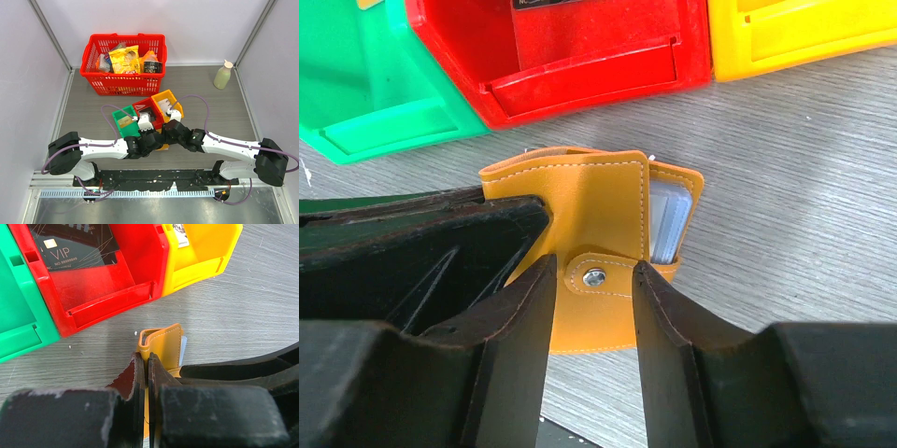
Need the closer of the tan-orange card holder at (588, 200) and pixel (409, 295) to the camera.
pixel (409, 295)
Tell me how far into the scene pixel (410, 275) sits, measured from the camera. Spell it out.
ten centimetres
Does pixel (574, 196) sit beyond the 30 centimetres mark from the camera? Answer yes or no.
no
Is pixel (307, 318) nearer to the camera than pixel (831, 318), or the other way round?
pixel (307, 318)
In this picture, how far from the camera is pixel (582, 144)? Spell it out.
twenty-two centimetres
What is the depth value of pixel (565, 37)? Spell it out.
twenty-one centimetres
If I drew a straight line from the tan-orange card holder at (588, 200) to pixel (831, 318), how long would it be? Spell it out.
fifteen centimetres
